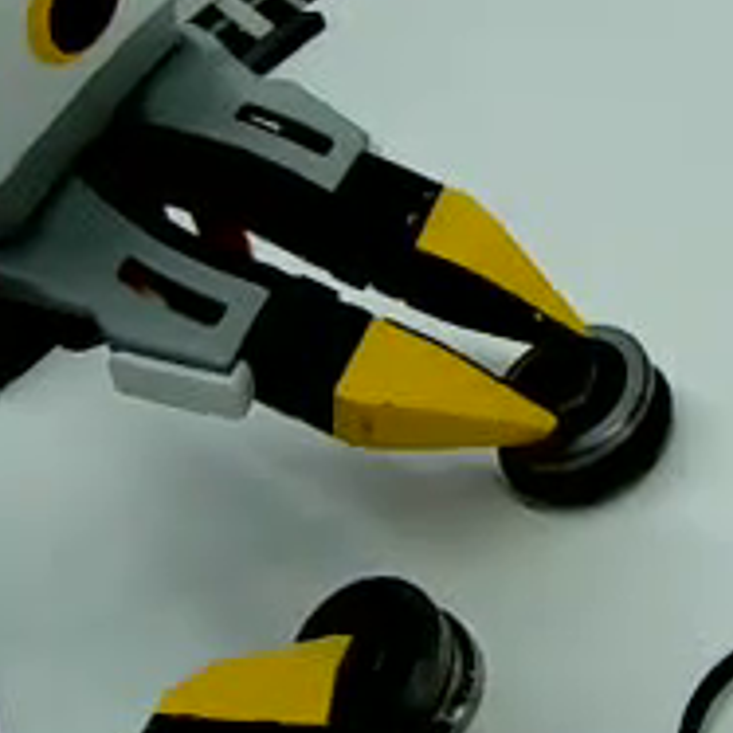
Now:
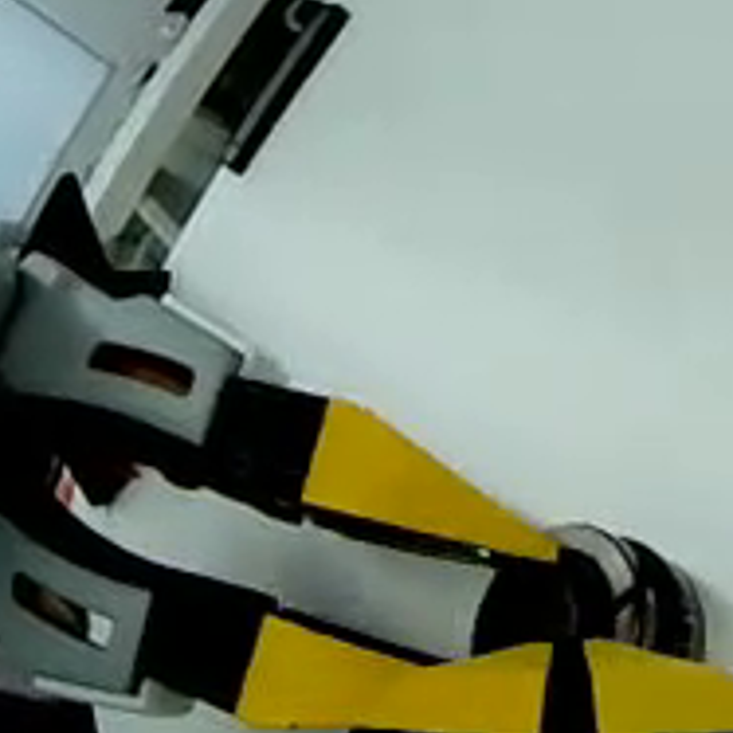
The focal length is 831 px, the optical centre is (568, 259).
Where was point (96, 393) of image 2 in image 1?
[236, 137]
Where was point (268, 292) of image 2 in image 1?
hidden
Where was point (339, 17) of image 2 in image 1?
[315, 22]
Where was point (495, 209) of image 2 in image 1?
[487, 167]
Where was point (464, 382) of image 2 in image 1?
hidden
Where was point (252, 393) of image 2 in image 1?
[379, 167]
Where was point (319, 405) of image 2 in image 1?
[434, 187]
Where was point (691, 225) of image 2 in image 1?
[668, 182]
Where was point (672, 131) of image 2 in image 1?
[655, 127]
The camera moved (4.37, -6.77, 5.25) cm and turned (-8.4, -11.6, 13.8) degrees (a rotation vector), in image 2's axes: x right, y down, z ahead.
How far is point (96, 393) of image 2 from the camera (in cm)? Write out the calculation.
Match in image 1: (236, 137)
Lens distortion: too large to triangulate
Estimated depth: about 14.2 cm
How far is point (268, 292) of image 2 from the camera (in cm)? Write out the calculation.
Match in image 1: hidden, so can't triangulate
Estimated depth: about 40.0 cm
